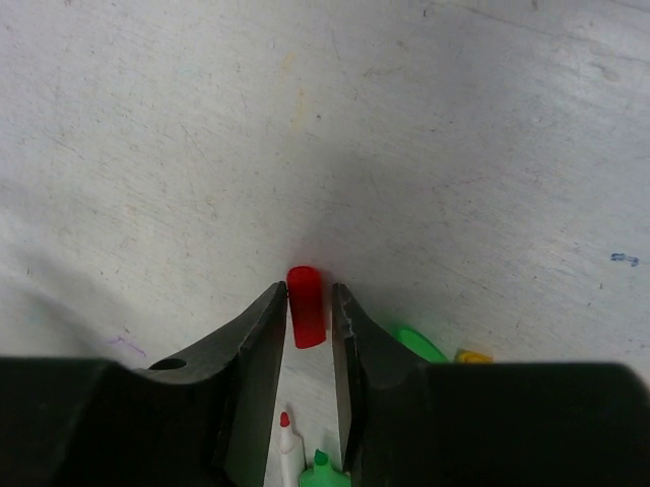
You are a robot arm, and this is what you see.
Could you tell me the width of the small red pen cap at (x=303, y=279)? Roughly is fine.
approximately 12 mm

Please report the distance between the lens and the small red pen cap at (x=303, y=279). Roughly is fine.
approximately 145 mm

